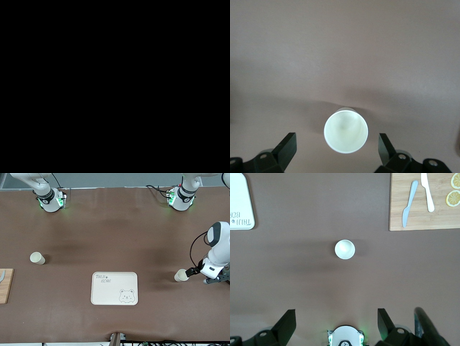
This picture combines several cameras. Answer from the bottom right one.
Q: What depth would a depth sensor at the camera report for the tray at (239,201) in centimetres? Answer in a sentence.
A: Looking through the camera, the tray at (239,201) is about 56.1 centimeters away.
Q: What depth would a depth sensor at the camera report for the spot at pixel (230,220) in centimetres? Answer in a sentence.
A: Looking through the camera, the spot at pixel (230,220) is about 58.3 centimeters away.
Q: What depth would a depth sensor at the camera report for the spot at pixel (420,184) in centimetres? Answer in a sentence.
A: Looking through the camera, the spot at pixel (420,184) is about 52.3 centimeters away.
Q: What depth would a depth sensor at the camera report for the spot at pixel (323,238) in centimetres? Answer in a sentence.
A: Looking through the camera, the spot at pixel (323,238) is about 59.8 centimeters away.
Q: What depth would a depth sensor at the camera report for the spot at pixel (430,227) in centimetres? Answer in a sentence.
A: Looking through the camera, the spot at pixel (430,227) is about 56.8 centimeters away.
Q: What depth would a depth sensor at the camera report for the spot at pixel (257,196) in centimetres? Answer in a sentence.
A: Looking through the camera, the spot at pixel (257,196) is about 55.6 centimeters away.
